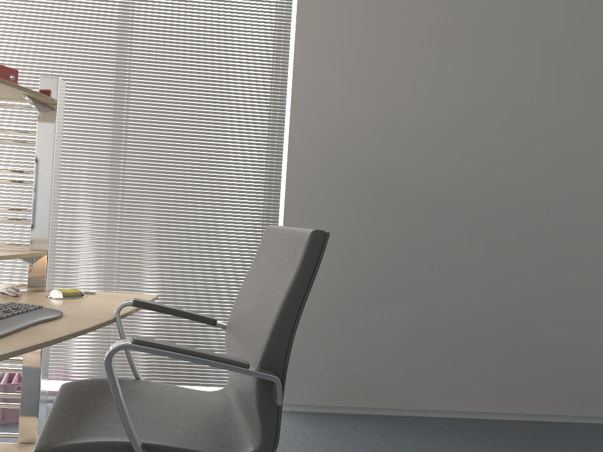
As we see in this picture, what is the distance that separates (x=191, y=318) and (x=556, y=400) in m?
2.42

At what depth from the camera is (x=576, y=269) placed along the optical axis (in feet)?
10.1

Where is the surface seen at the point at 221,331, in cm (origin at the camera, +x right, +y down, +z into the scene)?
(-46, 61, 300)

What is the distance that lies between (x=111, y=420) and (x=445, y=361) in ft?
7.18

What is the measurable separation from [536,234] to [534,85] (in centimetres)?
87

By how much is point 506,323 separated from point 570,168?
0.98m

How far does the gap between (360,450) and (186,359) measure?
162cm

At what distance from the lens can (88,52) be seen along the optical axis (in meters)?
2.93

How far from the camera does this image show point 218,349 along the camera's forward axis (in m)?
3.00

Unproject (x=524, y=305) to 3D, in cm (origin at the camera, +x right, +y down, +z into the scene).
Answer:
(130, 46, 305)

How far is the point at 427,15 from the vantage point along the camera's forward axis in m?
2.99

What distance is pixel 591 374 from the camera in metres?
3.08

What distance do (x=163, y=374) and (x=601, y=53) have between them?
10.3 ft

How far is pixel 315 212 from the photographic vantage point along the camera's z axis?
2.96 meters

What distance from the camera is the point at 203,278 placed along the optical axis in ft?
9.82

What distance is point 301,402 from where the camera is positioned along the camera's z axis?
2963mm

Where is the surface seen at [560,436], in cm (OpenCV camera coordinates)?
(139, 113, 281)

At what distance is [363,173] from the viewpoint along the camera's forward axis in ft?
9.76
